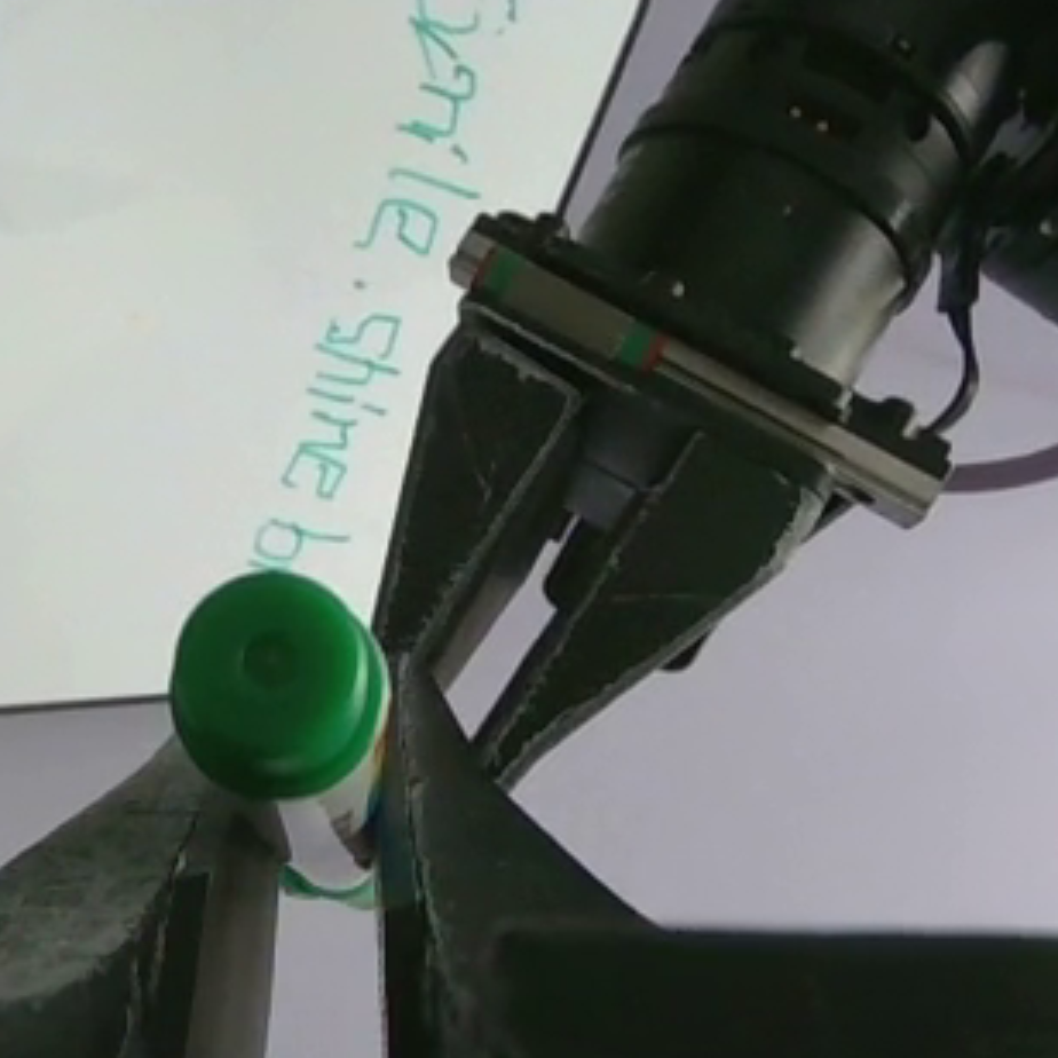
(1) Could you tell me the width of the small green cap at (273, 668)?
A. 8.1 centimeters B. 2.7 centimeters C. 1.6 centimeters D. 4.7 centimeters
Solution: C
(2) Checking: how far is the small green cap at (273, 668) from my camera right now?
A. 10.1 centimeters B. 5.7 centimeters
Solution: A
